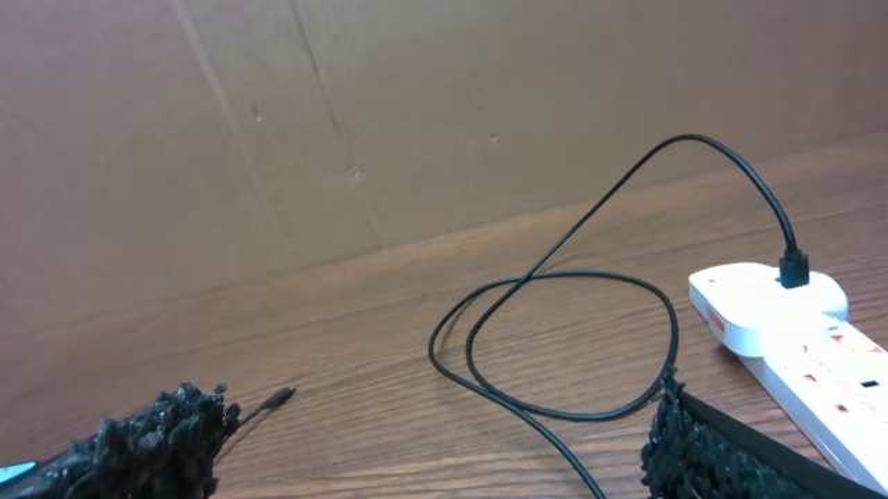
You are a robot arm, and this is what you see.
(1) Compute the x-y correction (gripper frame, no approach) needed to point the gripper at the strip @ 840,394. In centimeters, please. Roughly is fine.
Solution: right: 22cm, down: 10cm
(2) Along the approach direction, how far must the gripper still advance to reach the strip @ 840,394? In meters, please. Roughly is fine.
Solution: approx. 0.12m
